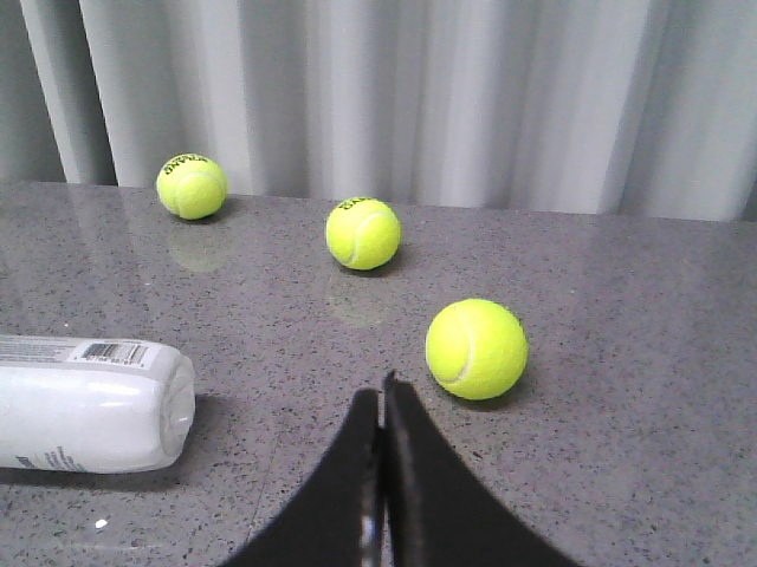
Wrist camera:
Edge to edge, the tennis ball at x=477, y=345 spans 6.6 centimeters.
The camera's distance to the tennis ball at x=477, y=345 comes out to 36.5 centimeters.
